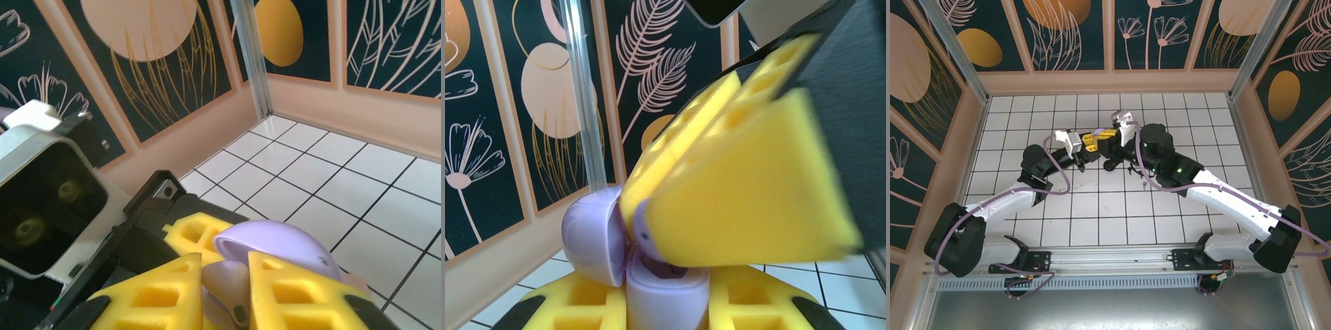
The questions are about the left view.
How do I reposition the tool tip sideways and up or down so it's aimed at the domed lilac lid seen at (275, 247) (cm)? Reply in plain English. Adjust 1.6 centimeters to the right and 0.9 centimeters up.
